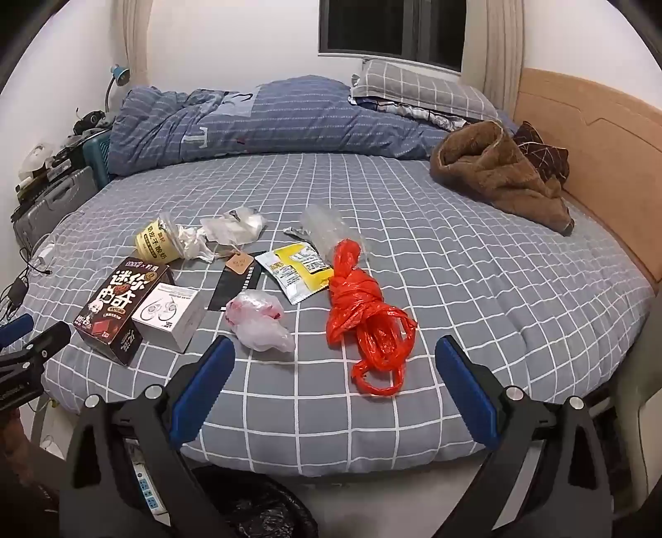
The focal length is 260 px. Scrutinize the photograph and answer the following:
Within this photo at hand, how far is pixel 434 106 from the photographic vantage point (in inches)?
32.73

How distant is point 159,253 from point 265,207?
0.256 meters

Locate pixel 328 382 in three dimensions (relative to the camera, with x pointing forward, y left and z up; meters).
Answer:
(0.232, 0.009, -0.110)

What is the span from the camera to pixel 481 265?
386mm

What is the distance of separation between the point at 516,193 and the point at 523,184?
0.158 ft

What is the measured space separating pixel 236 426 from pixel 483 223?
57.8 cm

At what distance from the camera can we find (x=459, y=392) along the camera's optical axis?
80 mm

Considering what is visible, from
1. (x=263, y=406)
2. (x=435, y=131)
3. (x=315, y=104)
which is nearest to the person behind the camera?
(x=263, y=406)

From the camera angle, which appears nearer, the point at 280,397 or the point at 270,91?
the point at 280,397

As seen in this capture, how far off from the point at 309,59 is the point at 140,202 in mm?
1027

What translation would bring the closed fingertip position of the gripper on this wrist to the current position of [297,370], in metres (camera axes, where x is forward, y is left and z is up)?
(0.109, 0.040, -0.063)

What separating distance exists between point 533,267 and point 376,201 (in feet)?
1.208

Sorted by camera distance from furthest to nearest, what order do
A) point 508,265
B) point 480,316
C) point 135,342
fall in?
1. point 508,265
2. point 480,316
3. point 135,342

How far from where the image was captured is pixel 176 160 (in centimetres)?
84.9

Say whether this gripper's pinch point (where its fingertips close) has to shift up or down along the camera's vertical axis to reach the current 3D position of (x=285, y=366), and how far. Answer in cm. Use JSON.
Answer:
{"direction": "down", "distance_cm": 6.0}

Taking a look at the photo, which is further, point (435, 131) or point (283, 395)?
point (435, 131)

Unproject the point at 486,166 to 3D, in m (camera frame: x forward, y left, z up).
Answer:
(0.564, -0.404, 0.278)

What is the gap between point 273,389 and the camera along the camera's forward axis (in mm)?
222

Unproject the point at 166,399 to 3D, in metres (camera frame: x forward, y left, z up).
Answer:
(0.060, 0.054, -0.041)

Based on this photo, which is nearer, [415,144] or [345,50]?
[415,144]

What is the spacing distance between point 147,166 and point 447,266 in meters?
1.170

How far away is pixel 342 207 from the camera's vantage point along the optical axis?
1.741 feet

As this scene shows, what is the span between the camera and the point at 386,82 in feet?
2.625

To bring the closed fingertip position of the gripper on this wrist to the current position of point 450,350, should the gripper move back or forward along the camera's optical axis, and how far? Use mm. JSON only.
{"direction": "back", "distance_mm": 38}

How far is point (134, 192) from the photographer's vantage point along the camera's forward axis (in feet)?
2.148

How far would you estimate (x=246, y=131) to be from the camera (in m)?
0.805

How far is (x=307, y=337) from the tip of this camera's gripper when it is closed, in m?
0.150
